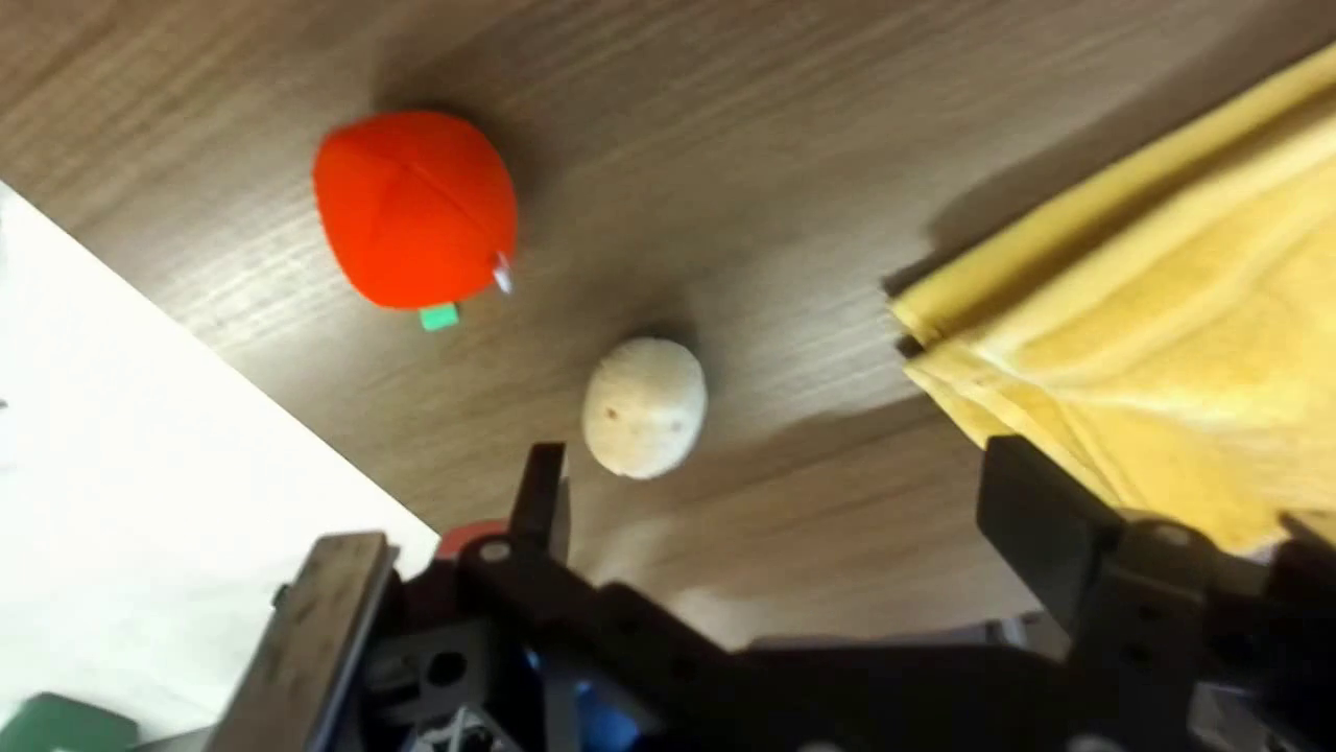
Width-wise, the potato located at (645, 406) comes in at 0.042 m.
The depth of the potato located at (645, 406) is 0.251 m.
